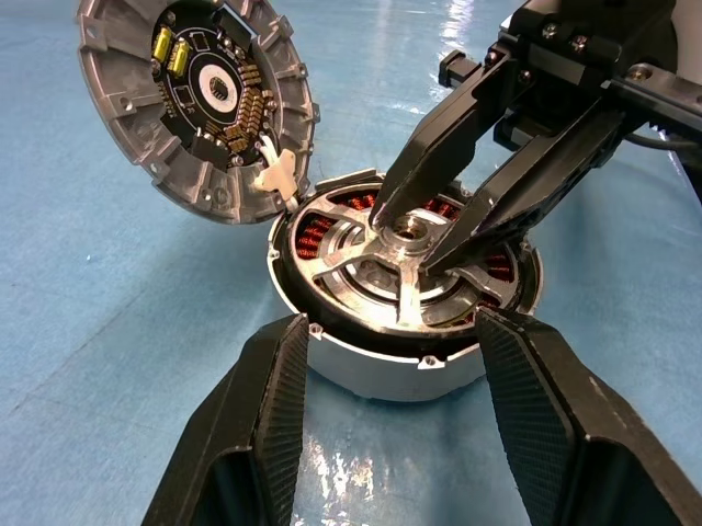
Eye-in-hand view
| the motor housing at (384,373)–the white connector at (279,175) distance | 7.5 centimetres. |
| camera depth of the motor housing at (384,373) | 12.1 centimetres. |
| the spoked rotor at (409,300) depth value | 12.7 centimetres. |
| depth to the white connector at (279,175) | 14.9 centimetres. |
